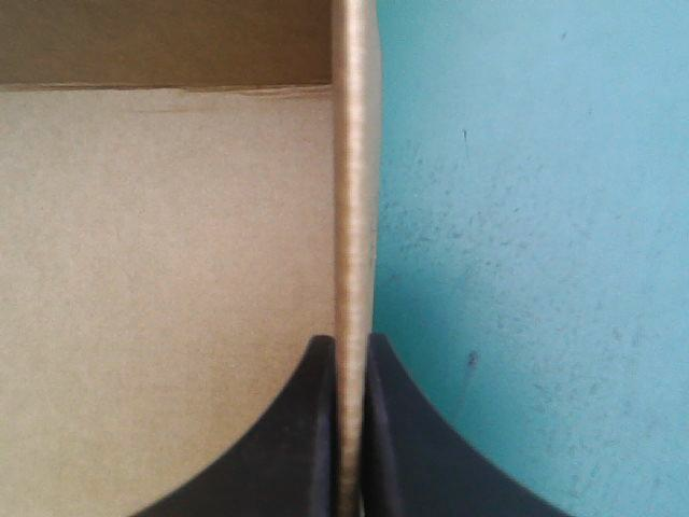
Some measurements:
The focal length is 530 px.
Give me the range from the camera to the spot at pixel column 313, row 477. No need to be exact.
Somewhere near 7 cm.
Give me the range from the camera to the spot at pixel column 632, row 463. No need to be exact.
Somewhere near 29 cm.
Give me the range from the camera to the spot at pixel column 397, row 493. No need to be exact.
Somewhere near 6 cm.
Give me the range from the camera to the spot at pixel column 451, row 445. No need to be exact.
Somewhere near 8 cm.
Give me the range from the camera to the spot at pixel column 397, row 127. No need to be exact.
Somewhere near 37 cm.
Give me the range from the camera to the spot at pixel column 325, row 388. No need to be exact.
Somewhere near 9 cm.
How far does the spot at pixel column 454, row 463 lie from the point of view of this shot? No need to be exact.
About 7 cm.
